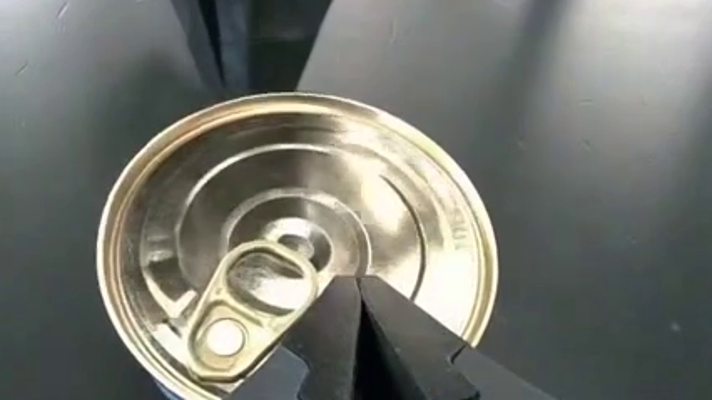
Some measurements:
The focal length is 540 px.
Ranking point (615, 128) and point (467, 240) by depth, the farther comes out as point (615, 128).
Point (400, 61) lies at a distance from point (42, 12) of about 13.7 cm.
Relative to the camera, point (625, 367) sits at a depth of 14.6 cm.
Seen from the camera, point (400, 61) lies at a depth of 20.6 cm.
The camera sees point (191, 243) at a depth of 11.1 cm.
